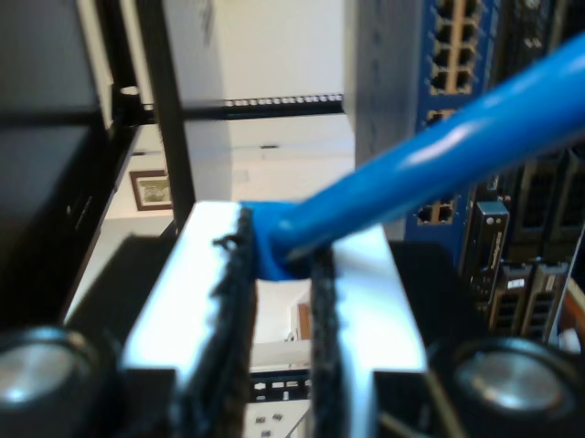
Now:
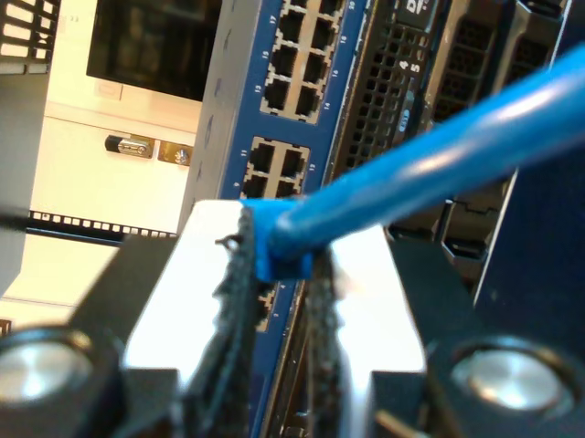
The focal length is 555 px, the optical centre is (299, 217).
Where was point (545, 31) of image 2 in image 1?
out of view
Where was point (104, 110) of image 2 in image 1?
out of view
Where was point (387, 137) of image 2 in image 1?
hidden
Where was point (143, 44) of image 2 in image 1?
out of view
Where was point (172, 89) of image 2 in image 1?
out of view
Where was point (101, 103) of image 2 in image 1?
out of view
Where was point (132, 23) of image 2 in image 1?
out of view
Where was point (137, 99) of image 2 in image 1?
out of view
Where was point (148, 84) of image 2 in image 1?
out of view
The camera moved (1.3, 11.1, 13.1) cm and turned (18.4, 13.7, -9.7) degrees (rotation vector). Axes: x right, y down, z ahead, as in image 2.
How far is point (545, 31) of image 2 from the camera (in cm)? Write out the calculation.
Same point in image 1: out of view, so can't triangulate
Estimated depth ≈ 23.8 cm
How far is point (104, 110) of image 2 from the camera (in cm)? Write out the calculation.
Same point in image 1: out of view, so can't triangulate
Estimated depth ≈ 270.7 cm
